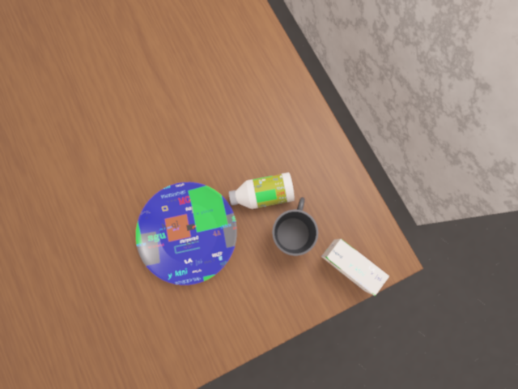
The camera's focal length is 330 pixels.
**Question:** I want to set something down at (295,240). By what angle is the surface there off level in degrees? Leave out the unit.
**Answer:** 0

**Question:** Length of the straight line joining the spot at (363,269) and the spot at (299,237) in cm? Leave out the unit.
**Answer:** 14.7

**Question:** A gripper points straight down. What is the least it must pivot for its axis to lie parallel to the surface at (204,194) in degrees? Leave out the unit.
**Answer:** 65

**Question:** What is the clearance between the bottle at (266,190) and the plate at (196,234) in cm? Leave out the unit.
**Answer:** 0.6

